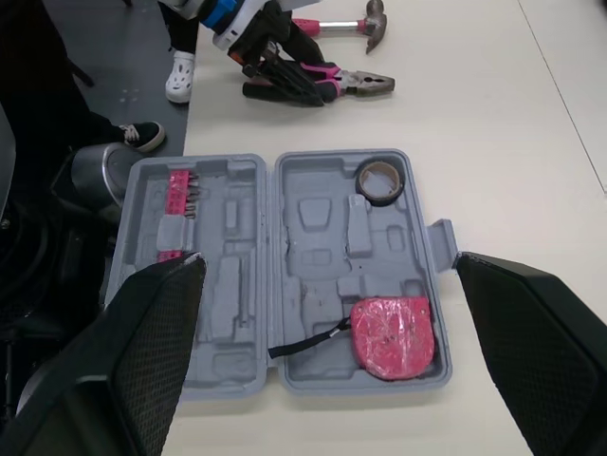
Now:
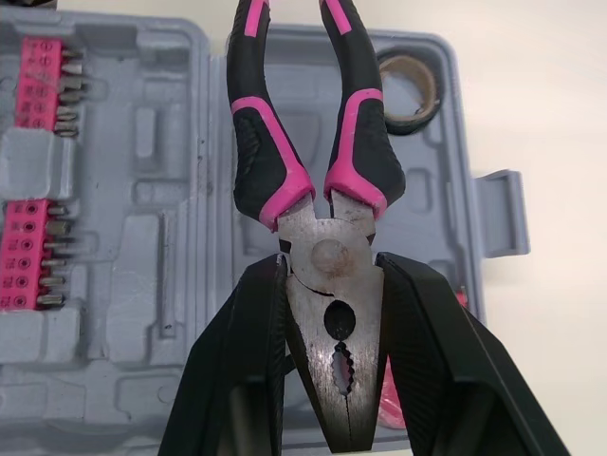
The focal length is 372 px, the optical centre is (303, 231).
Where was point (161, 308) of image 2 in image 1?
[241, 308]
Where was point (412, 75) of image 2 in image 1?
[386, 172]
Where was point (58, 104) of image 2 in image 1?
[186, 201]
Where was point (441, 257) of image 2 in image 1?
[413, 277]
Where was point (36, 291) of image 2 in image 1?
hidden
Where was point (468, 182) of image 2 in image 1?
[423, 230]
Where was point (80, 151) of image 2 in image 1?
[196, 226]
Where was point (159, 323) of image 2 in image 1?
[240, 318]
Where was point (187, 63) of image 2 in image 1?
[254, 176]
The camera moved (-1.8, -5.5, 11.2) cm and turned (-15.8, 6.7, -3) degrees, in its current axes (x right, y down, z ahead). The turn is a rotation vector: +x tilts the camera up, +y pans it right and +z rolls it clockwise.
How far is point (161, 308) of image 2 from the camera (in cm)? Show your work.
In image 1: (241, 308)
Lens distortion: small
Corrected for the turn = (241, 308) rotated by (15.8, -6.7, 3) degrees = (195, 200)
Disparity in y = 200 - 308 = -108 px
Pixels from centre = 200 - 231 = -31 px
Depth = (focal length * move down - pixels from centre * move ahead) / disparity = (372 * (-5.5) - (-31) * 11.2) / (-108) = (-2046 - (-347.2)) / (-108) = -1698.8 / (-108) = 15.7 cm
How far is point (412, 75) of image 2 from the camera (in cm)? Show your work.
In image 1: (386, 172)
Lens distortion: small
Corrected for the turn = (386, 172) rotated by (15.8, -6.7, 3) degrees = (352, 65)
Disparity in x = 352 - 412 = -60 px
Pixels from centre = 352 - 303 = 49 px
Depth = (focal length * move right - pixels from centre * move ahead) / disparity = (372 * (-1.8) - 49 * 11.2) / (-60) = (-669.6 - 548.8) / (-60) = -1218.4 / (-60) = 20.3 cm
